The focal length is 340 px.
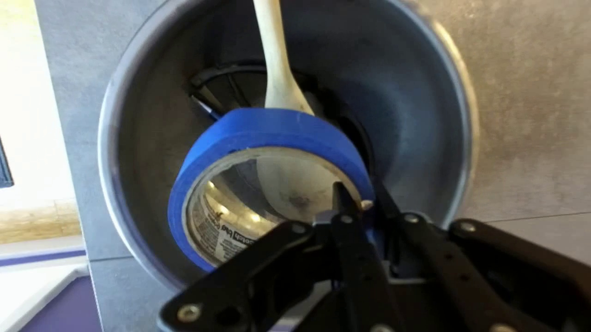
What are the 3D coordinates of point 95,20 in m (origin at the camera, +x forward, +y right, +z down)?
(0.219, -0.130, -0.095)

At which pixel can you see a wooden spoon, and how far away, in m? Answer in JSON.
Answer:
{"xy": [277, 65], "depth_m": 0.157}

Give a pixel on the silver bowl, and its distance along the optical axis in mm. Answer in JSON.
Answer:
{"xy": [425, 120], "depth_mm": 206}

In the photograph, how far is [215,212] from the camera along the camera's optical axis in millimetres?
181

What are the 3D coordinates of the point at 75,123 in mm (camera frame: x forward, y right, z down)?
(232, -152, -30)

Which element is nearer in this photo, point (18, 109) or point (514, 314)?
point (514, 314)

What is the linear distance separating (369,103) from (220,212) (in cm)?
12.0

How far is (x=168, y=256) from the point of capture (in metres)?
0.180

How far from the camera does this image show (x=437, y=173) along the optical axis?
0.204 metres

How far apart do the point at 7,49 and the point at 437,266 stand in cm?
120.1

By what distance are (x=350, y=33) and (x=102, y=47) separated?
0.161 metres

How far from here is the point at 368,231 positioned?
0.524ft

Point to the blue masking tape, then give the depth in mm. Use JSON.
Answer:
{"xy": [277, 124], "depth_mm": 142}

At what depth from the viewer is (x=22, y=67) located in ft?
3.014

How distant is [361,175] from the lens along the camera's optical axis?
0.148 m

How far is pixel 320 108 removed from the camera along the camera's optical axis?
0.748 feet

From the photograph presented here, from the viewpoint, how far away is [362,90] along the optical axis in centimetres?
22.4

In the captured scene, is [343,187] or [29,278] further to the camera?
[29,278]

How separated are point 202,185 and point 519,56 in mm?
250

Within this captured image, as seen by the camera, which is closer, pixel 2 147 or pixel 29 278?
pixel 29 278
